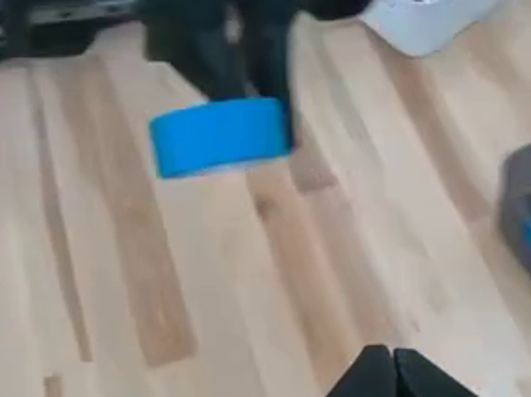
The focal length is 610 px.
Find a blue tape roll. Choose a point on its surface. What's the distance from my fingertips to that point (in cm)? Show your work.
Where the fingertips would meet: at (392, 370), depth ~ 10.9 cm
Blue tape roll: at (220, 134), depth ~ 24.8 cm
Ahead = object depth - fingertip depth = 24.8 - 10.9 = 13.9 cm
Right of the fingertips ~ -5.8 cm
Down from the fingertips ~ -7.3 cm
Total distance = sqrt(ahead**2 + right**2 + down**2) = sqrt(13.9**2 + (-5.8)**2 + (-7.3)**2) = 16.7 cm
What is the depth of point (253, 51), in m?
0.276
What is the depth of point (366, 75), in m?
0.635
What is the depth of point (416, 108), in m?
0.615
